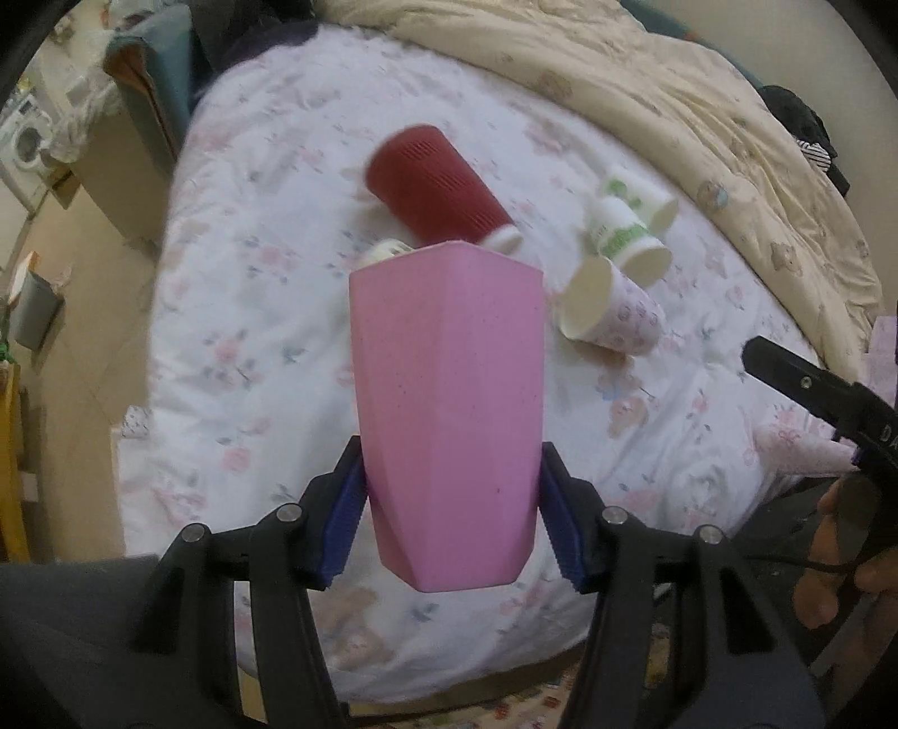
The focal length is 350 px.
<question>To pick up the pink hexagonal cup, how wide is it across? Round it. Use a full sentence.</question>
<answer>Width-wise, the pink hexagonal cup comes in at 5 cm.</answer>
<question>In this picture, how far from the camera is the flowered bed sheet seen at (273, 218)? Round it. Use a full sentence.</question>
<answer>From the lens, the flowered bed sheet is about 27 cm away.</answer>
